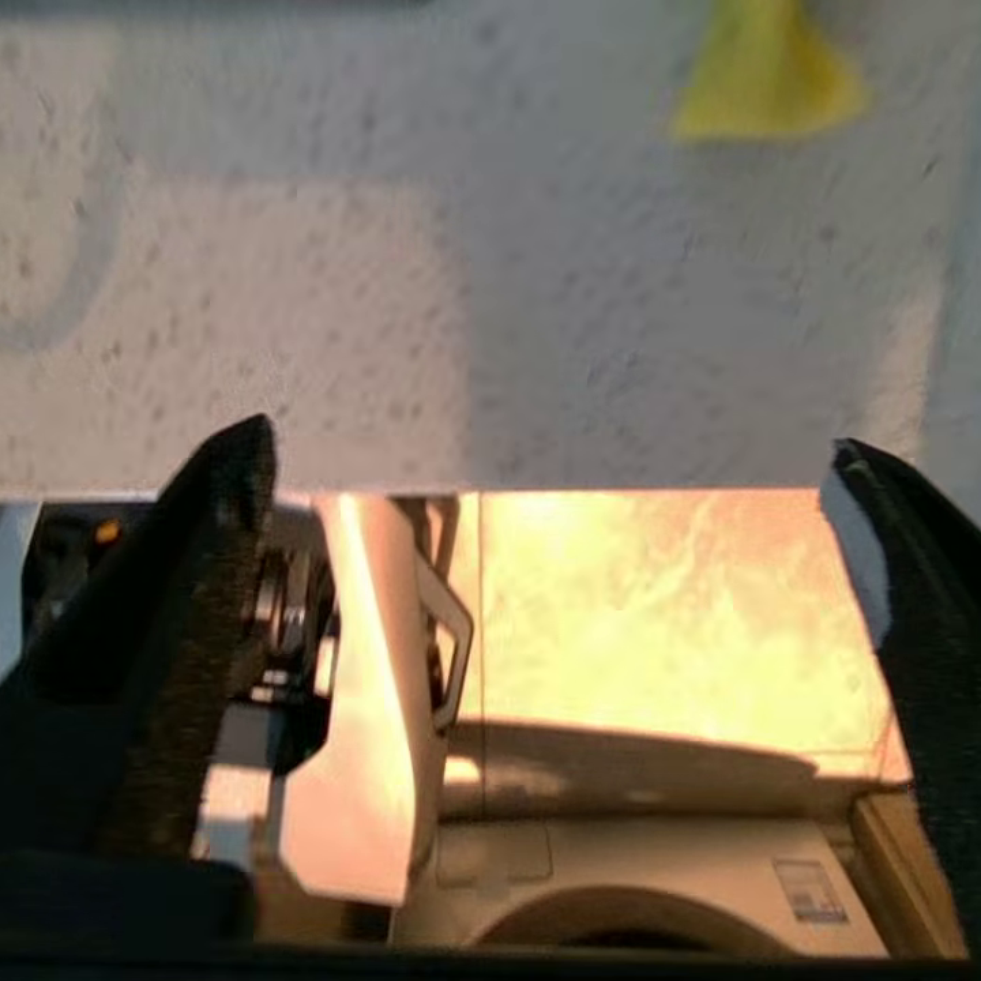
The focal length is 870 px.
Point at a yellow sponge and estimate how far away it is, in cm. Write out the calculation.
Pixel: (777, 86)
Edge pixels: (694, 70), (854, 70)
Apparent span = 854 − 694 = 160 px
Real span ≈ 3.4 cm
Depth = focal length × real span / apparent span = 870 × 3.4 / 160 = 18.5 cm
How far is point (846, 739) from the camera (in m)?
1.229
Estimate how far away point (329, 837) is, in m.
1.107
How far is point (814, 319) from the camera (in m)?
0.197
